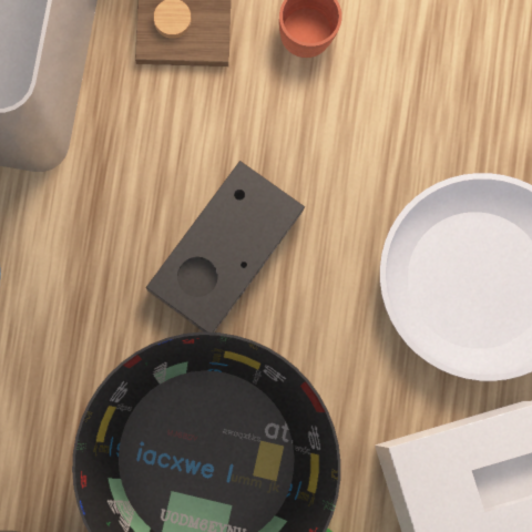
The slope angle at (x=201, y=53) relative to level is 0°.
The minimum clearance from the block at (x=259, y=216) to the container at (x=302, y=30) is 83 mm.
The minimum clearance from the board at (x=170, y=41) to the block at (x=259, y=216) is 69 mm.
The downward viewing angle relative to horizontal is 82°.
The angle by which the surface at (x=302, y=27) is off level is 0°.
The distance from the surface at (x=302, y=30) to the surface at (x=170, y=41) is 88 mm.
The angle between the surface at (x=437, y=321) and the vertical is 90°.
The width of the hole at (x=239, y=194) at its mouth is 7 mm.
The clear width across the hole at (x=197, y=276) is 26 mm.
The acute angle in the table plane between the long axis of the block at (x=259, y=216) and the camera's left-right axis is 54°.
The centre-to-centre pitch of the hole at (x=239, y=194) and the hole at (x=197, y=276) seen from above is 59 mm.
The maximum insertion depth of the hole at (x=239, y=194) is 10 mm.
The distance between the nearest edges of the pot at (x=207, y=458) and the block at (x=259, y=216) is 14 mm.
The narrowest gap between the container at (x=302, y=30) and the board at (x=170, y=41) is 32 mm.
